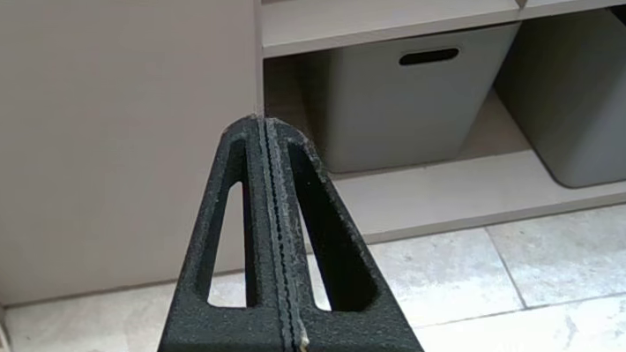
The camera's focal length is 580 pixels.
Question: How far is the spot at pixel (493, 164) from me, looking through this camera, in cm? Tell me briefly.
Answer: 102 centimeters, roughly.

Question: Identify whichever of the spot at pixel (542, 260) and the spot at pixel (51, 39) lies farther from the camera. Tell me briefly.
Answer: The spot at pixel (542, 260), I'd say.

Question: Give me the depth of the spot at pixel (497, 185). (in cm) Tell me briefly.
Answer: The depth is 99 centimeters.

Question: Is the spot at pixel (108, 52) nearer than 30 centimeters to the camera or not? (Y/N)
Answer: N.

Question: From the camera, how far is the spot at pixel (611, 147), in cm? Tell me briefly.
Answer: About 90 centimeters from the camera.

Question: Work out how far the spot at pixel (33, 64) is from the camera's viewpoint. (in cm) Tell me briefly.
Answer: Maybe 49 centimeters.

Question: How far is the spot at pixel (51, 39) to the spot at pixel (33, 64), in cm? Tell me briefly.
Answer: Somewhere around 4 centimeters.

